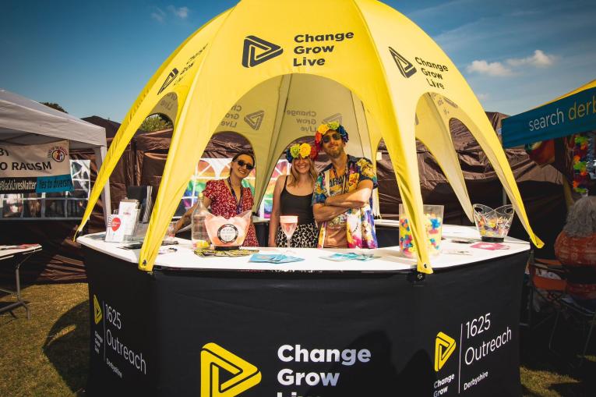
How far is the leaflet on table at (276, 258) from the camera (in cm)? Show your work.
Edges: (249, 258), (304, 259)
Real span ≈ 30.9 cm
Span in the image = √((304 - 249)² + (259 - 258)²) = 55 px
Focal length ≈ 370 px
Distance from the camera = focal length × real span / span in the image = 370 × 30.9 / 55 = 207.9 cm
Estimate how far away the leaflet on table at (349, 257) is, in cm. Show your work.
Edges: (321, 257), (378, 256)
Real span ≈ 33.2 cm
Span in the image = √((378 - 321)² + (257 - 256)²) = 57 px
Distance from the camera = focal length × real span / span in the image = 370 × 33.2 / 57 = 215.5 cm
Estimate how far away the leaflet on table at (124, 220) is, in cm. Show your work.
Edges: (126, 199), (119, 242)
Real span ≈ 32.6 cm
Span in the image = √((126 - 119)² + (242 - 199)²) = 44 px
Distance from the camera = focal length × real span / span in the image = 370 × 32.6 / 44 = 274.1 cm
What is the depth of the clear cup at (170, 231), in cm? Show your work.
Edges: (174, 221), (168, 240)
Real span ≈ 14.9 cm
Span in the image = √((174 - 168)² + (240 - 221)²) = 20 px
Distance from the camera = focal length × real span / span in the image = 370 × 14.9 / 20 = 275.6 cm
